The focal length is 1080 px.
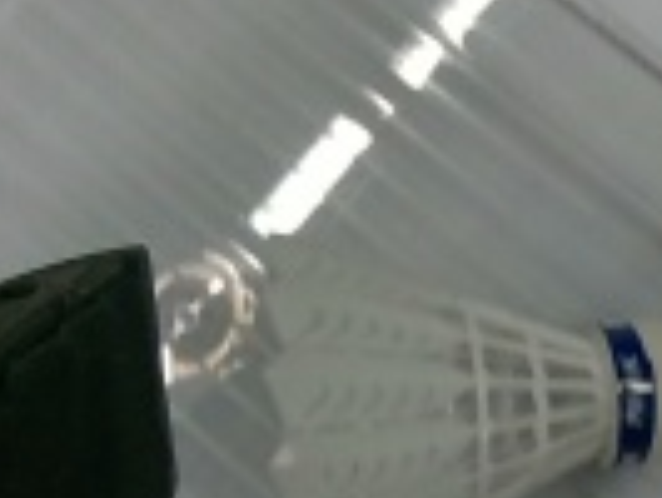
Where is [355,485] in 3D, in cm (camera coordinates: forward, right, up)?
(16.8, 0.4, -3.6)

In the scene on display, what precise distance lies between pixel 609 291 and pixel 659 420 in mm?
40

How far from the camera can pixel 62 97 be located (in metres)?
0.24

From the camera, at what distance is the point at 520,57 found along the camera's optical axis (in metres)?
0.22

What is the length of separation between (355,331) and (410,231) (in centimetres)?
5.5

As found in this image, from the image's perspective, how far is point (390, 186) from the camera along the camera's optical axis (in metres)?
0.23

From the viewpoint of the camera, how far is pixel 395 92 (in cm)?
22.8

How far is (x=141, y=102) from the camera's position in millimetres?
241

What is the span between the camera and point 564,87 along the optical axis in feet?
0.72

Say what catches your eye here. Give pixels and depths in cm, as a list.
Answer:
- shuttlecock [475, 405]: 17.1 cm

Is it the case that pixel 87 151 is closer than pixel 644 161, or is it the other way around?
pixel 644 161

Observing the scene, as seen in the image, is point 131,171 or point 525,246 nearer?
point 525,246

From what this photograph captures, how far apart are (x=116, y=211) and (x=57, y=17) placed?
4.5cm

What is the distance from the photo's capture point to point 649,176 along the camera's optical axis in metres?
0.21

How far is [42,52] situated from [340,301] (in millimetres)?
110

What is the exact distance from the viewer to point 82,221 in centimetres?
23.9

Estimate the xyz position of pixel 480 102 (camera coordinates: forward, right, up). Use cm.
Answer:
(22.3, 3.1, 3.0)

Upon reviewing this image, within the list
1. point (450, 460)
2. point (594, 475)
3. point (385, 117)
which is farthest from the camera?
point (385, 117)
